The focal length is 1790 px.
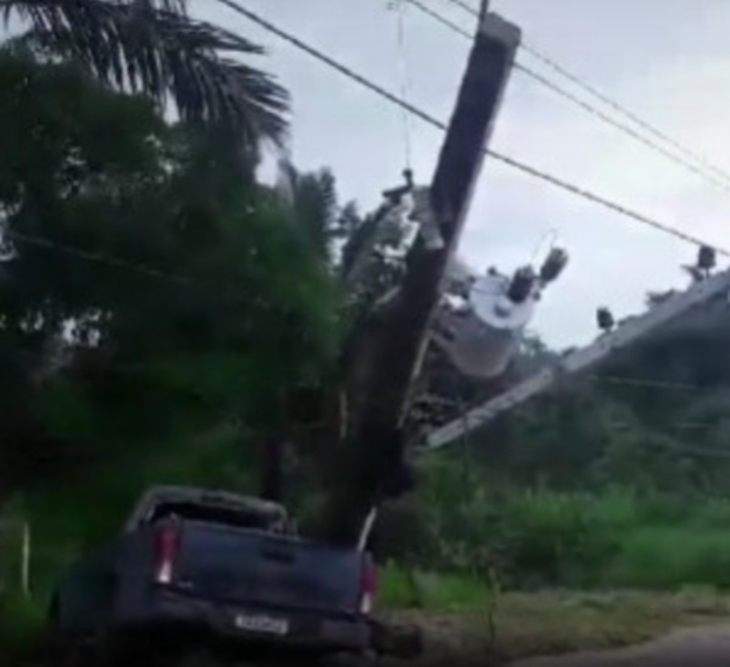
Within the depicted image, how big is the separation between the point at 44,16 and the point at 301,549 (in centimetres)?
409

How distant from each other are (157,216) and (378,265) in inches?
215

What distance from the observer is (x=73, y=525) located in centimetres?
1516

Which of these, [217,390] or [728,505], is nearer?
[217,390]

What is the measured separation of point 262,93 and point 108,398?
381 cm

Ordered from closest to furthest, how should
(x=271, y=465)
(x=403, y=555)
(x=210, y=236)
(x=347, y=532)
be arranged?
(x=347, y=532) < (x=210, y=236) < (x=271, y=465) < (x=403, y=555)

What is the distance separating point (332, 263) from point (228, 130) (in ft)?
22.3

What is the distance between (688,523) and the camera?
26750 mm

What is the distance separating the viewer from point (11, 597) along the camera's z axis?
52.3 feet

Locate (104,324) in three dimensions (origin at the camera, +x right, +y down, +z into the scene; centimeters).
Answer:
(-216, -7, 1486)

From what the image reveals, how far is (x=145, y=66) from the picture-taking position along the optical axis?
12164 millimetres

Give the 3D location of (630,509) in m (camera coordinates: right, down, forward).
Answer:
(3.78, 2.51, 25.56)

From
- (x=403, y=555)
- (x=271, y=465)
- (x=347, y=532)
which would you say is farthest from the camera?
(x=403, y=555)

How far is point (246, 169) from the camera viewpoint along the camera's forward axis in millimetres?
13930

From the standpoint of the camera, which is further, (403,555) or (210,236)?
(403,555)

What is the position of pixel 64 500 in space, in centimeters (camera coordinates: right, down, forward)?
(-261, 145, 1559)

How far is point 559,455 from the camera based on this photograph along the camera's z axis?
29.5 metres

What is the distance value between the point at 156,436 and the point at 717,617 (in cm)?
771

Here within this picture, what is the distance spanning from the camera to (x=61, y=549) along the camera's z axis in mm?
15359

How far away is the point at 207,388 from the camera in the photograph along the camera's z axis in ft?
51.1

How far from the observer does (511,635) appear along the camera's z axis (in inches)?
651

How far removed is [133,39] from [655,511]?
1639 cm

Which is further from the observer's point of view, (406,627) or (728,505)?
(728,505)
